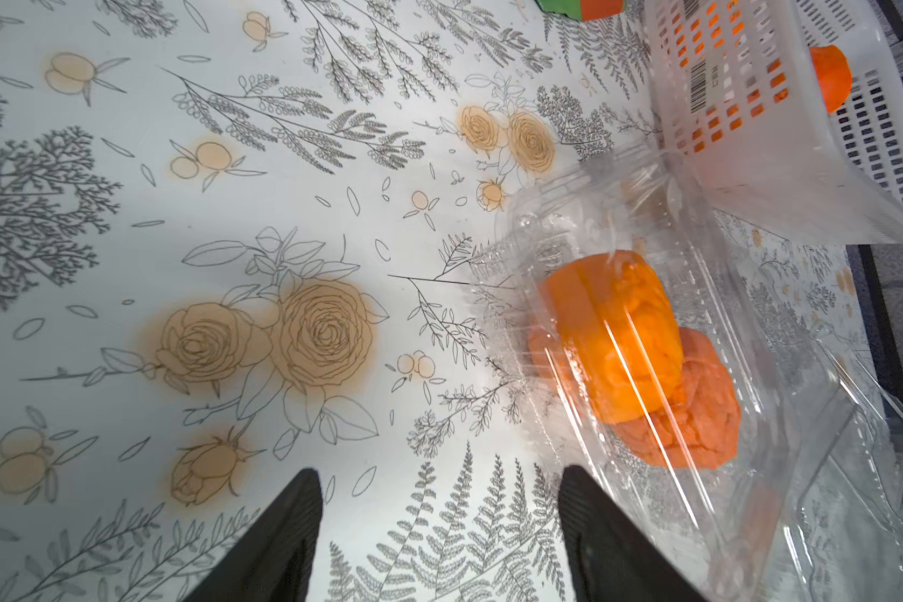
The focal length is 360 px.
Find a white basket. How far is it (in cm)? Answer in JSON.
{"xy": [773, 154], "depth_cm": 22.4}
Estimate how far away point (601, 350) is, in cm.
16.2
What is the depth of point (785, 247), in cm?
42.2
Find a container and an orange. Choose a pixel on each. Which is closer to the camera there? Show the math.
Container: at (565, 230), depth ≈ 23.4 cm
Orange: at (827, 57), depth ≈ 38.2 cm
Compare the depths: 23.4 < 38.2
Answer: container
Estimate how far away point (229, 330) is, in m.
0.13
